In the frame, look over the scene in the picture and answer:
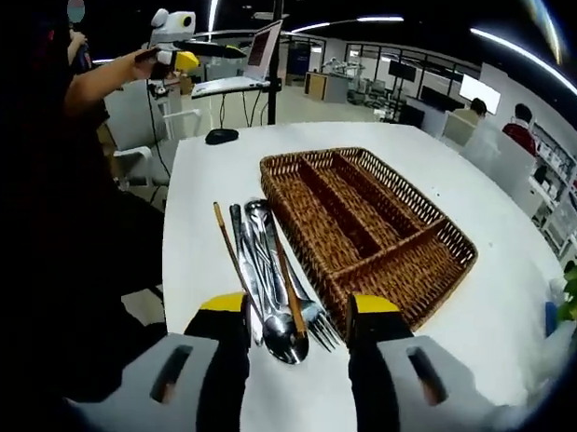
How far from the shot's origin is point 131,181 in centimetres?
80.8

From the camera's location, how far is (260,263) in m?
0.25

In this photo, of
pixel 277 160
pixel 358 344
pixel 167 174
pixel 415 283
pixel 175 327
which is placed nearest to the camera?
pixel 358 344

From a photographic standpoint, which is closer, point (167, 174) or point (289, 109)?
point (167, 174)

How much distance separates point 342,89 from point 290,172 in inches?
204.91

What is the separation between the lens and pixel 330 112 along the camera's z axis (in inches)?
146.16

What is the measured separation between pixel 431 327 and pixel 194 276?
32.1 cm

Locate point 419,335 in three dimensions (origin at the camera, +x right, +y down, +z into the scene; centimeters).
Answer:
(16.0, 15.4, 17.2)

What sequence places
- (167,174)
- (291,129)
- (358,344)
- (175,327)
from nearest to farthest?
(358,344) < (175,327) < (291,129) < (167,174)

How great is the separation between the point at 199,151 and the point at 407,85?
6.26 m

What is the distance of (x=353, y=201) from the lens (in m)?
0.34

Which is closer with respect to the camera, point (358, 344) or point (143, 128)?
point (358, 344)

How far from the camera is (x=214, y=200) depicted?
340 millimetres

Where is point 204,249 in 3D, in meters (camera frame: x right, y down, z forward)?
(-0.121, 0.050, 0.263)

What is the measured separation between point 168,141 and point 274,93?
2.996 ft

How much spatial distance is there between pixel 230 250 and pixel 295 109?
13.296ft

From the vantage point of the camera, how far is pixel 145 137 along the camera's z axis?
37.89 inches

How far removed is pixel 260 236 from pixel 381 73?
6.71 metres

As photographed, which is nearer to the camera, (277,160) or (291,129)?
(277,160)

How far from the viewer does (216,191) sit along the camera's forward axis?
35.9cm

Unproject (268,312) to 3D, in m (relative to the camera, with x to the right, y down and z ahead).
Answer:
(-0.023, 0.111, 0.206)

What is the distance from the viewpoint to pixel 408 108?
10.759ft

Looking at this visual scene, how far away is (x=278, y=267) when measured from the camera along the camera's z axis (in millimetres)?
249
